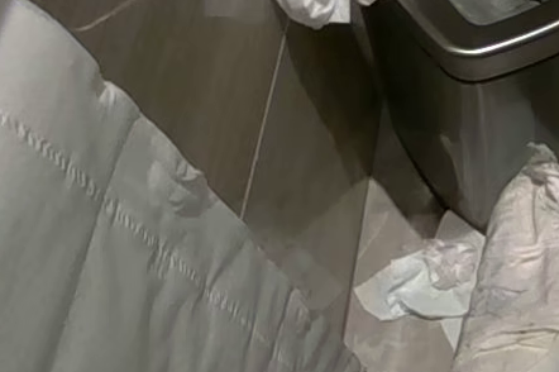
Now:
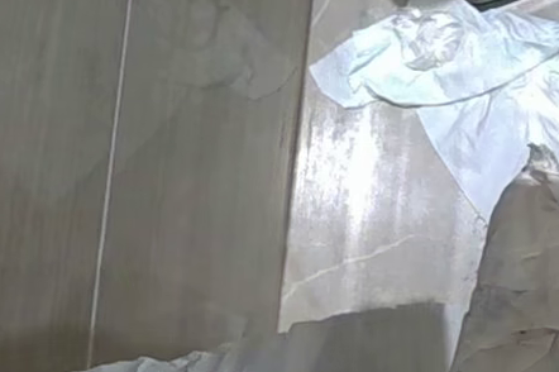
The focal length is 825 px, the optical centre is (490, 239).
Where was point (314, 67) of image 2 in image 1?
[358, 288]
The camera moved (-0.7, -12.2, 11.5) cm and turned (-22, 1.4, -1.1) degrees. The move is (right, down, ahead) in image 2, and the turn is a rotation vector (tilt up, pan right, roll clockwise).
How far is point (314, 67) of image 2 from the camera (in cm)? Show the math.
Match in image 1: (358, 288)
Lens distortion: small
Without the rotation = (358, 288) rotated by (22, -1.4, 1.1) degrees = (331, -42)
Disparity in y = -42 - 67 = -109 px
Pixels from centre = -42 - 239 = -281 px
Depth = (focal length · move down - pixels from centre · move ahead) / disparity = (825 · (-12.2) - (-281) · 11.5) / (-109) = (-10065 - (-3231.5)) / (-109) = -6833.5 / (-109) = 62.7 cm
